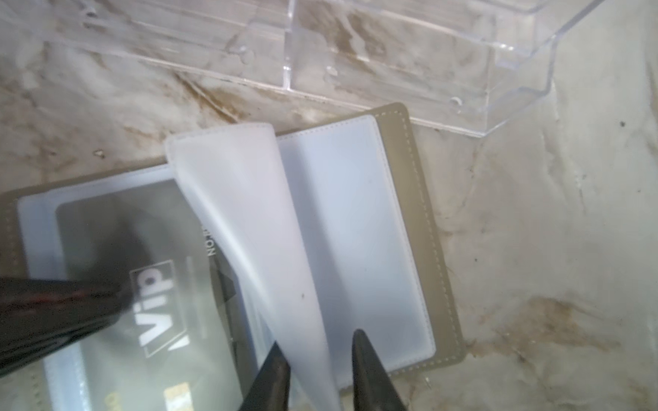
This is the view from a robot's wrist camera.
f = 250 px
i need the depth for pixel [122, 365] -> 91 mm
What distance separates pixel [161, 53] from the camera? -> 102 mm
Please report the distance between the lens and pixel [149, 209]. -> 98 mm
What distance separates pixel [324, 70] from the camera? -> 113 mm
